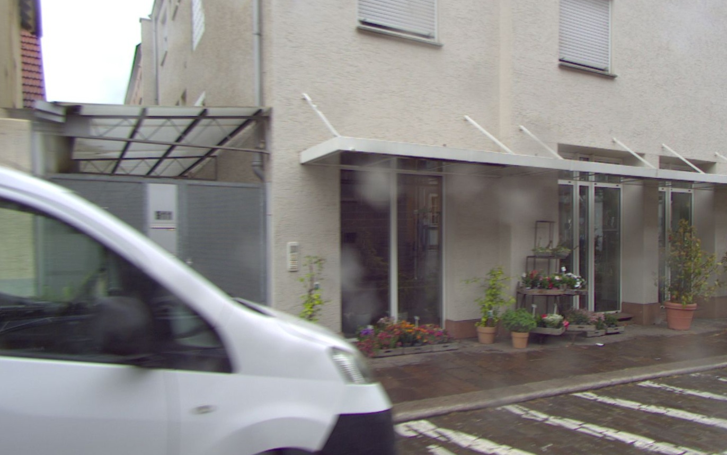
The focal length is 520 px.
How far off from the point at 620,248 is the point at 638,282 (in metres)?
0.71

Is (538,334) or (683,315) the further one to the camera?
(683,315)

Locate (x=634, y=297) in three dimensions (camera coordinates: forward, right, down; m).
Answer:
(9.48, 5.10, 1.26)

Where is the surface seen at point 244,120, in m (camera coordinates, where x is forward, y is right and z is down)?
(7.56, -1.66, -1.45)

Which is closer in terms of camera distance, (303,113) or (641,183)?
(303,113)

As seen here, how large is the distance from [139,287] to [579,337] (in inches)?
275

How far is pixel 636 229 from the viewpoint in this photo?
9452mm

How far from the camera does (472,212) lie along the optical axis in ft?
26.0

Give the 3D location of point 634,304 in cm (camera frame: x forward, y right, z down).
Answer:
(943, 507, 138)

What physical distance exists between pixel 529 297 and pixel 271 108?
4.43m

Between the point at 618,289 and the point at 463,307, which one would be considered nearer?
the point at 463,307

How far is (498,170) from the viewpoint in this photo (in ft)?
26.6

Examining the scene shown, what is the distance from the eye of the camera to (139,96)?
595 centimetres

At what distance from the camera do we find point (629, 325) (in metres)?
8.60

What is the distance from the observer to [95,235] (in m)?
1.98

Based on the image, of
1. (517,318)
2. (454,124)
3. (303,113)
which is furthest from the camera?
(454,124)

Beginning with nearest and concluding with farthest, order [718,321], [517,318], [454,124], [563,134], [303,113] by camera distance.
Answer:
[303,113], [517,318], [454,124], [563,134], [718,321]

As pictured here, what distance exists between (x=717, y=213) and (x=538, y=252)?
204 inches

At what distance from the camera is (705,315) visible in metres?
9.91

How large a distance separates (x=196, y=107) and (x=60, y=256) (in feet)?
15.5

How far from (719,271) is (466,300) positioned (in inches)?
254

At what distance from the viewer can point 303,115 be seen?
6.78 m

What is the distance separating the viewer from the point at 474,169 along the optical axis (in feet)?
26.1
